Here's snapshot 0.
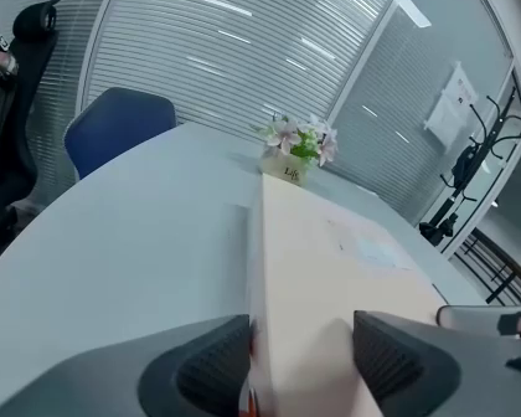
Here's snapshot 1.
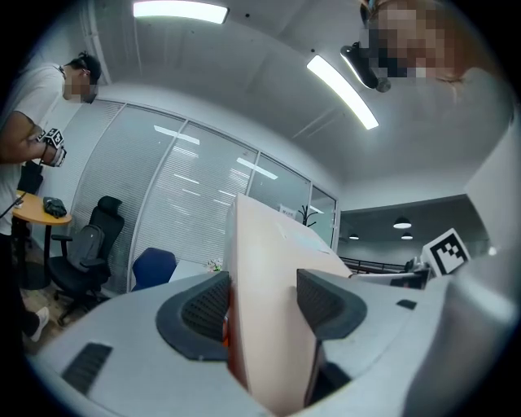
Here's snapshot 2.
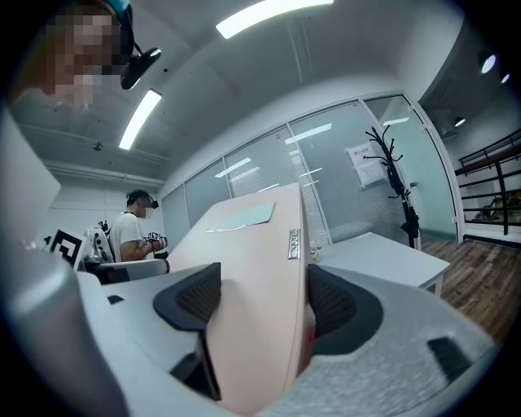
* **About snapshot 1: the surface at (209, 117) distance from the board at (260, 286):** 77 inches
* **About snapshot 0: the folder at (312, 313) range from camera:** 4 inches
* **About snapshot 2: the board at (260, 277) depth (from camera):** 4 inches
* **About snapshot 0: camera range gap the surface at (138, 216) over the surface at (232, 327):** 5 inches
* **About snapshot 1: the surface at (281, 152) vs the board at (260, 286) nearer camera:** the board at (260, 286)
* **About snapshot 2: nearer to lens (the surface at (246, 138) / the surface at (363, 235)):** the surface at (363, 235)
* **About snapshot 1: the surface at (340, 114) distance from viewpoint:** 60 inches
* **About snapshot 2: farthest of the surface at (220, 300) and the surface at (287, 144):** the surface at (287, 144)
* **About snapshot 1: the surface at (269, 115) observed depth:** 73 inches
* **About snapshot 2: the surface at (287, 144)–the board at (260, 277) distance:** 63 inches
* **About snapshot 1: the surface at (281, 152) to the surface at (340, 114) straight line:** 49 inches
